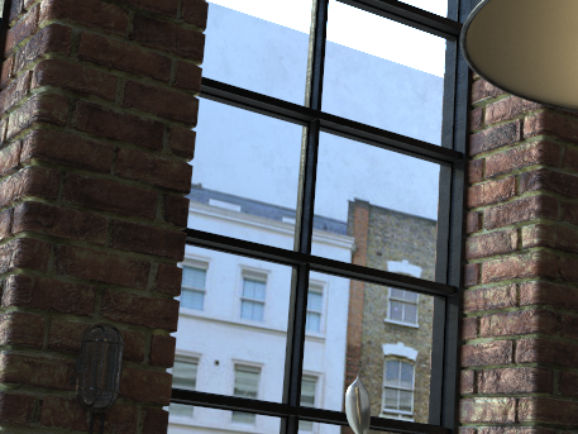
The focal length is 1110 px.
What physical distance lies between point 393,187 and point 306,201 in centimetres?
28

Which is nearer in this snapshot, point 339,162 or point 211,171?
point 211,171

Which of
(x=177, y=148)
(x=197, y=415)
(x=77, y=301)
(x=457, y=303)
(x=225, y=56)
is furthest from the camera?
(x=457, y=303)

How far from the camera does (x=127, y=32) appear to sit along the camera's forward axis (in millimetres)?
2073

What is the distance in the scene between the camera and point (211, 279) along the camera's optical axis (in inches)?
94.8

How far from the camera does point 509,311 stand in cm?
262

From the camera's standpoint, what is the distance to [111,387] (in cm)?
186

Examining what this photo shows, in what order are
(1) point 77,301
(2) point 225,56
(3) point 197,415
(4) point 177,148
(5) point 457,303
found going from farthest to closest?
(5) point 457,303
(2) point 225,56
(3) point 197,415
(4) point 177,148
(1) point 77,301

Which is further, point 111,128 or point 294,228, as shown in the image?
point 294,228

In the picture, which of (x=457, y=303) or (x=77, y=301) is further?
(x=457, y=303)

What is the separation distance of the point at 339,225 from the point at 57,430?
3.22 ft

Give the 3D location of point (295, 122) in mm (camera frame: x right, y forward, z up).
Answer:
(12, 2606, 220)

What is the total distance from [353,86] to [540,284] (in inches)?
25.3

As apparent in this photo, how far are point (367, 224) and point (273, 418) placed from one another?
53 centimetres

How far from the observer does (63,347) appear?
6.18ft

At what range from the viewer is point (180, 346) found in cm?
234

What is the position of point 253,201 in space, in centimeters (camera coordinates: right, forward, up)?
(-8, 250, 3)

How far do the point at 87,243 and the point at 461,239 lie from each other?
1.13 metres

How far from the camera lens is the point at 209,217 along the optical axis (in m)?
2.43

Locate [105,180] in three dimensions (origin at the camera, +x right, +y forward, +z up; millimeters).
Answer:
(-329, 1982, 66)

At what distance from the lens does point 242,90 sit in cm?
250

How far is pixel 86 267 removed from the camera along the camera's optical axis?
1932 millimetres

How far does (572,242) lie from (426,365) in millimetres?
442
